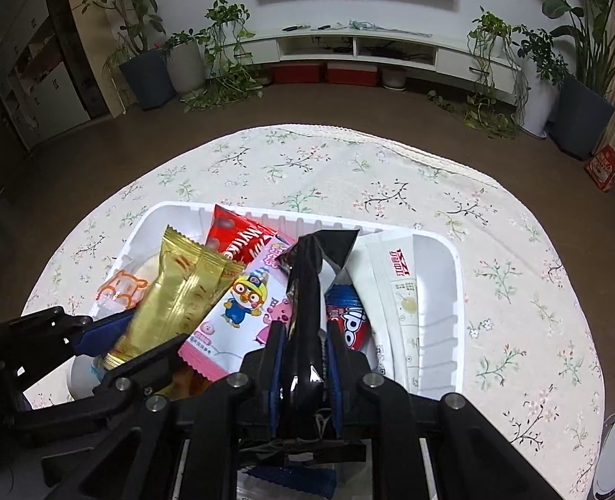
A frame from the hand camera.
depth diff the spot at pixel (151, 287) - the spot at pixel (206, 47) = -1.246 meters
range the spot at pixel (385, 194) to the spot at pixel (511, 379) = 0.210 meters
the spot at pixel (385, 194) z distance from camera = 0.266 meters
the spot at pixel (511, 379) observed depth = 0.147 meters
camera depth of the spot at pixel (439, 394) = 0.135 meters
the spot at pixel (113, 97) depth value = 1.840 meters
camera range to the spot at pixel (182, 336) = 0.125 meters
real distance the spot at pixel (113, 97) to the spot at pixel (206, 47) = 1.289 meters
